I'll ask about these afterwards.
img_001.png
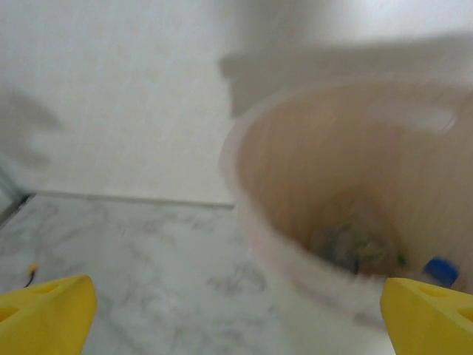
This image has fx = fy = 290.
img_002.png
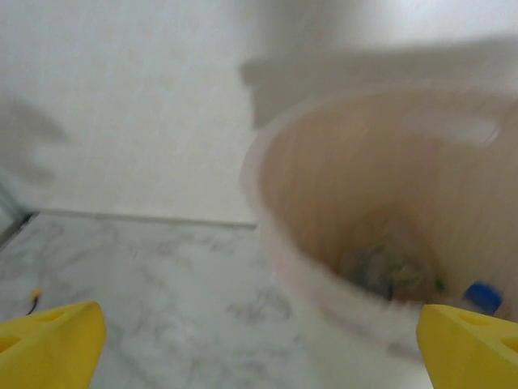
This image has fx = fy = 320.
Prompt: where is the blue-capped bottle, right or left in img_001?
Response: Right.

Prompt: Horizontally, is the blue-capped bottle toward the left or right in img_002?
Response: Right.

